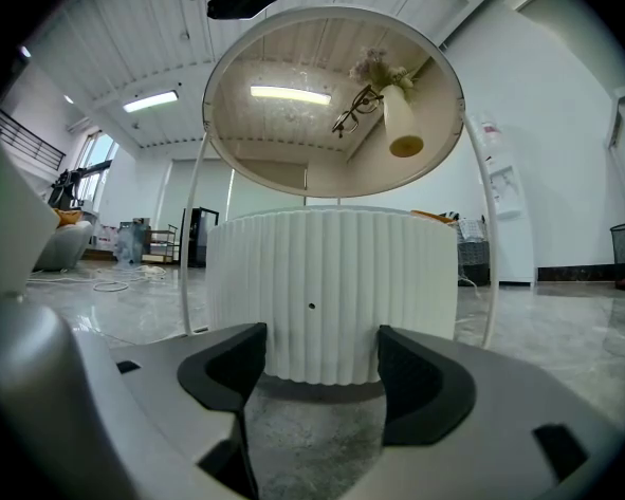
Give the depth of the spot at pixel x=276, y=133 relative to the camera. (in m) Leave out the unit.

0.332

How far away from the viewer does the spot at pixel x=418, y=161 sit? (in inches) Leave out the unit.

14.7

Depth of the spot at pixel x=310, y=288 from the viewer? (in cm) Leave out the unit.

9.8

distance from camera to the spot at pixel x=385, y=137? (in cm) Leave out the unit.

32.7

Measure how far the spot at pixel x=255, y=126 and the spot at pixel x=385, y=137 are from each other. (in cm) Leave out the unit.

31.2

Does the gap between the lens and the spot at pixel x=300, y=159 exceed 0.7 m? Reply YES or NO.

NO

